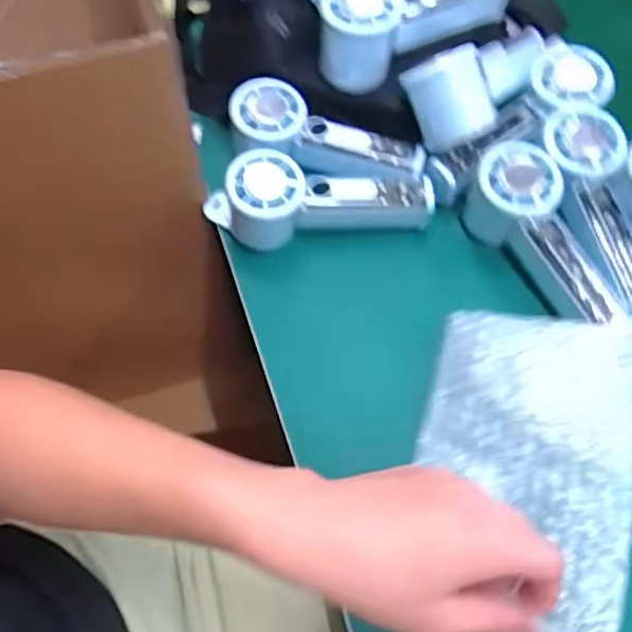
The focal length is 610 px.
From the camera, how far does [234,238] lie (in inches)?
19.21

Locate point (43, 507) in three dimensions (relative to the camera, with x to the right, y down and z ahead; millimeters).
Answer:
(-154, 108, 337)

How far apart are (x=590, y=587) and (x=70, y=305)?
39.1 cm

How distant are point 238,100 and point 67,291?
0.198 meters

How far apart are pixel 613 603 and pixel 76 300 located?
399mm

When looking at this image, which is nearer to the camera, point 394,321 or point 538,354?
point 538,354

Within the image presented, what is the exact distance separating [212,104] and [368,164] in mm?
141

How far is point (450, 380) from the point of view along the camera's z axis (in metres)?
0.414

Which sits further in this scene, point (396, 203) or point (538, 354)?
point (396, 203)

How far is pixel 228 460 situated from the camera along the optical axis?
329 mm

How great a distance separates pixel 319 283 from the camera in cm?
49.7

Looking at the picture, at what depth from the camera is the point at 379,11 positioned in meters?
0.447

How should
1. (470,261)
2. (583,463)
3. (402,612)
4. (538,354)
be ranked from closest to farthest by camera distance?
(402,612), (583,463), (538,354), (470,261)

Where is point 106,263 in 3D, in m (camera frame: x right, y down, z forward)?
(-0.157, -0.039, 0.449)

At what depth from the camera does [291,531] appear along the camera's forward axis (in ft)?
0.982

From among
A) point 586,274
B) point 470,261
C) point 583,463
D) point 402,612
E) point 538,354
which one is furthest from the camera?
point 470,261

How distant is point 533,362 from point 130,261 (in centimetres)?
29.4

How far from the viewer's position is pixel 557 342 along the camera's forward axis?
404 mm

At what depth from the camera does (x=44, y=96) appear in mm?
326

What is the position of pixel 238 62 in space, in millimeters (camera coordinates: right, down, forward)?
(-64, -208, 496)

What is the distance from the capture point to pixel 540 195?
0.438m

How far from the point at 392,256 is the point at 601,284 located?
0.481 feet

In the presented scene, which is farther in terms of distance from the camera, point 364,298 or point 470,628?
point 364,298
